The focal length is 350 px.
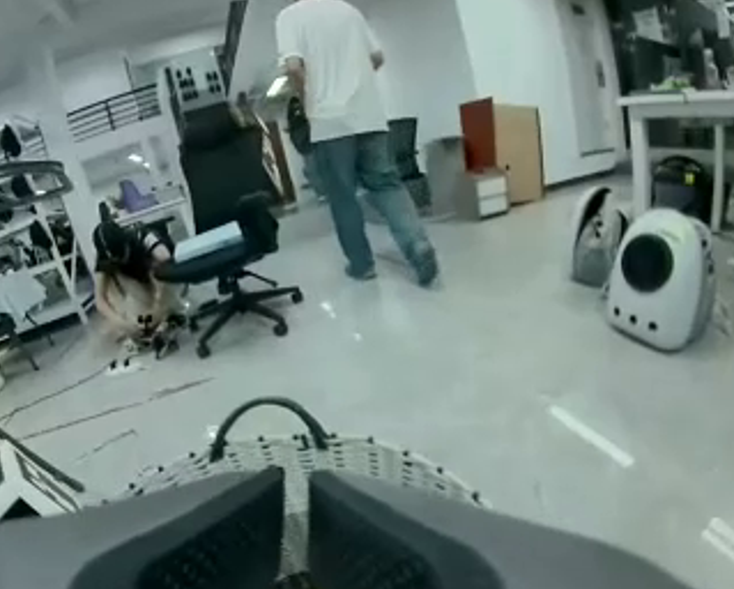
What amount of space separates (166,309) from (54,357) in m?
1.037

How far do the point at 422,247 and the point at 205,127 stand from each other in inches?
51.09

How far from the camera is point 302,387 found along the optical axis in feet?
3.810

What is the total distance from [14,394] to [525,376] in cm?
257.9

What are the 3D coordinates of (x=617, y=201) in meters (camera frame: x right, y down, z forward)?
(1.046, -0.381, 1.301)

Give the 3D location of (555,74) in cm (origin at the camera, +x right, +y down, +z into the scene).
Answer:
(207.2, -230.9, 322.6)

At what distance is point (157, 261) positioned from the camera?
171.1cm

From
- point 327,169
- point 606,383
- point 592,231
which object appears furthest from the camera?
point 327,169

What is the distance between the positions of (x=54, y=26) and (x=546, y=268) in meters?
4.438

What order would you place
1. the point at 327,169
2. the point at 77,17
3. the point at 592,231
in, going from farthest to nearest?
the point at 77,17
the point at 327,169
the point at 592,231

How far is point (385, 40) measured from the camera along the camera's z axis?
363.5cm

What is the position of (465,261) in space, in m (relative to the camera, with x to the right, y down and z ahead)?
(0.585, -0.196, 2.050)

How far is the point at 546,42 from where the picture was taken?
308.5 centimetres

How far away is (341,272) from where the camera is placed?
2.293 m

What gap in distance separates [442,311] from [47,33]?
4114 mm

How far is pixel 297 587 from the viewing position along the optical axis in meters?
0.446

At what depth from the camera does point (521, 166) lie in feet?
10.078

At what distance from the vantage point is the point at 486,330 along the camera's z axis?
131.2 cm

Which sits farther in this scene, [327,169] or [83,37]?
[83,37]

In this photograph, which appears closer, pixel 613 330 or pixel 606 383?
pixel 606 383

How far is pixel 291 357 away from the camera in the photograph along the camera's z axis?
136.8 cm

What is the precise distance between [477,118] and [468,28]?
0.839m

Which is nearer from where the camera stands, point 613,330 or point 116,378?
point 613,330
